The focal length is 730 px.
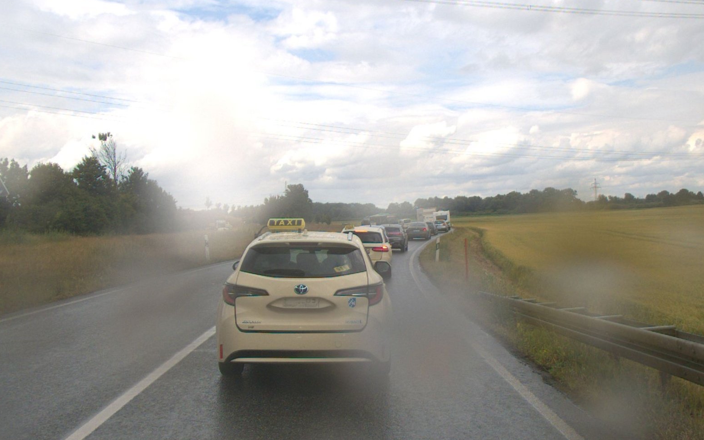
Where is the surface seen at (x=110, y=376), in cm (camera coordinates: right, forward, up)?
(-245, 738, -151)

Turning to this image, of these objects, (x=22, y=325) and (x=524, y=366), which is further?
(x=22, y=325)

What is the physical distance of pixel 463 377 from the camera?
744 centimetres

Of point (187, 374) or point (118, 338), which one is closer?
point (187, 374)

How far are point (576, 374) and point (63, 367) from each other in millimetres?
5510

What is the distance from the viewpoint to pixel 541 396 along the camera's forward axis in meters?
6.74

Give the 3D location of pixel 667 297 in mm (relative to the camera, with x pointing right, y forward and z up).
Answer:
(8107, 18728, -1913)

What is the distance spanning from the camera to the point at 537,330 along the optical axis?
30.3 feet

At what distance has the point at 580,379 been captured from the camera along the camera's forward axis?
7031 millimetres

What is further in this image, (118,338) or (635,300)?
(635,300)

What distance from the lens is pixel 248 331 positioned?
21.4ft

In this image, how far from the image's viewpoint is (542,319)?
9.95 meters

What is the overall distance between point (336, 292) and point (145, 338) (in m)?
4.57

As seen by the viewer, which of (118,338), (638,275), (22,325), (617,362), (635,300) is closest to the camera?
(617,362)

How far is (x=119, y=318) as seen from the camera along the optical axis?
1251 cm

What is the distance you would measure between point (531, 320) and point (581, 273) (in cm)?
1742

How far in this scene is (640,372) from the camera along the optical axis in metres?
7.42

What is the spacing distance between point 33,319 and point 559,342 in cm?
841

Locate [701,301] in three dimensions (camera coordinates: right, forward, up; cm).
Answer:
(872, 1813, -194)

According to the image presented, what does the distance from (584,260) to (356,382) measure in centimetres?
3055

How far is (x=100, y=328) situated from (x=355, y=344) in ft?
19.7

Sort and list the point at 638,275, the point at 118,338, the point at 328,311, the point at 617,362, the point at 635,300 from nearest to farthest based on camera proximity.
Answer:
the point at 328,311 → the point at 617,362 → the point at 118,338 → the point at 635,300 → the point at 638,275

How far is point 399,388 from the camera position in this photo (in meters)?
6.55
